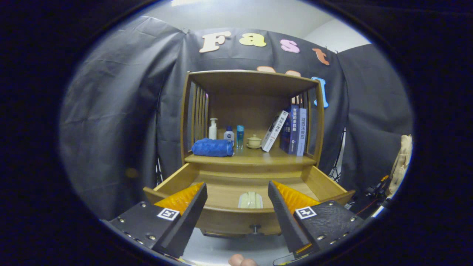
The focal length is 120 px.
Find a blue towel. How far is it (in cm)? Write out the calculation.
Location: (207, 147)
Edges: (192, 146), (233, 148)
Span in pixels = √((233 − 192)² + (148 − 146)²) = 41 px
Physical span ≈ 16.6 cm
Depth = focal length × physical span / span in pixels = 120 × 16.6 / 41 = 48.6 cm
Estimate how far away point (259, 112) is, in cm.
75.1
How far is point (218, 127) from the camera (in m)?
0.76
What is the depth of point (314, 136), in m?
0.81
